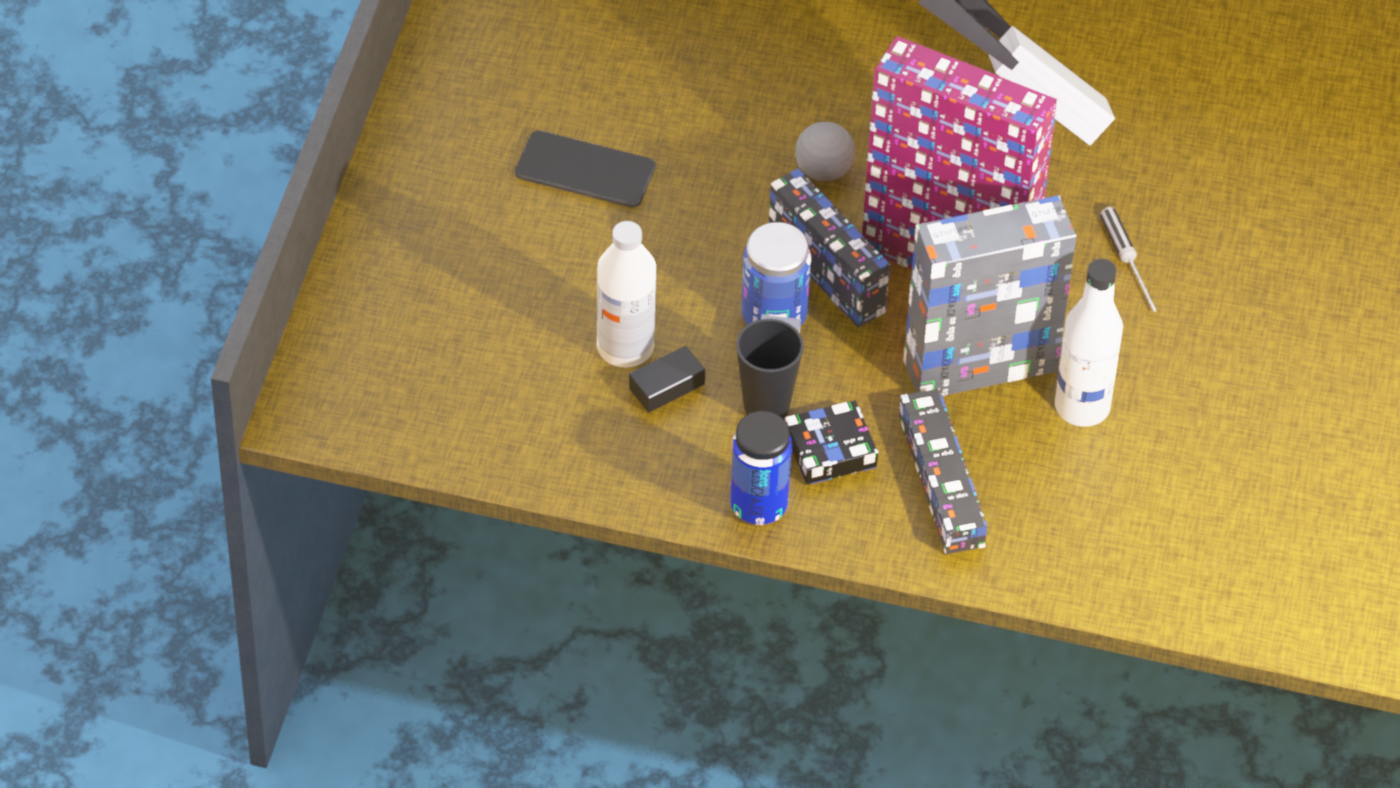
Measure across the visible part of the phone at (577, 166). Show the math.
Real span: about 14.7 cm
Endpoints: (522, 152), (648, 184)
Apparent span = sqrt((648 - 522)^2 + (184 - 152)^2) = 130 px
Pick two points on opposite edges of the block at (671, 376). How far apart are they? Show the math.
Real span: about 8.1 cm
Endpoints: (634, 395), (699, 363)
Apparent span = sqrt((699 - 634)^2 + (395 - 363)^2) = 72 px
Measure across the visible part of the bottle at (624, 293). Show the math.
Real span: about 6.1 cm
Endpoints: (597, 293), (654, 294)
Apparent span = sqrt((654 - 597)^2 + (294 - 293)^2) = 57 px
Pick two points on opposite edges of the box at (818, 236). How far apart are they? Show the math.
Real span: about 18.3 cm
Endpoints: (771, 186), (885, 308)
Apparent span = sqrt((885 - 771)^2 + (308 - 186)^2) = 167 px
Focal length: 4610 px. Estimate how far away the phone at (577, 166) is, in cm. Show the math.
Distance = focal length * real span / apparent span = 4610 * 14.7 / 130 = 521.3 cm
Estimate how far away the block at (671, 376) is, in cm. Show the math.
Distance = focal length * real span / apparent span = 4610 * 8.1 / 72 = 518.6 cm
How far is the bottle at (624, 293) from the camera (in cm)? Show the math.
Distance = focal length * real span / apparent span = 4610 * 6.1 / 57 = 493.4 cm
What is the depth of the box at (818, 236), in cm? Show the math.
Distance = focal length * real span / apparent span = 4610 * 18.3 / 167 = 505.2 cm
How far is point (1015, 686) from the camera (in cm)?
549.5
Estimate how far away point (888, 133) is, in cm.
492.6
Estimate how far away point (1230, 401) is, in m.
4.981
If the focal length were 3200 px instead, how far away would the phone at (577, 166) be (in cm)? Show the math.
Distance = focal length * real span / apparent span = 3200 * 14.7 / 130 = 361.8 cm
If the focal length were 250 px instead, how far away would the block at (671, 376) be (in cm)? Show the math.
Distance = focal length * real span / apparent span = 250 * 8.1 / 72 = 28.1 cm
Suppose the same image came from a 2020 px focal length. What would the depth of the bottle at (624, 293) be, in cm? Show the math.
Distance = focal length * real span / apparent span = 2020 * 6.1 / 57 = 216.2 cm
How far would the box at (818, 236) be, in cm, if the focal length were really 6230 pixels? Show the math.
Distance = focal length * real span / apparent span = 6230 * 18.3 / 167 = 682.7 cm
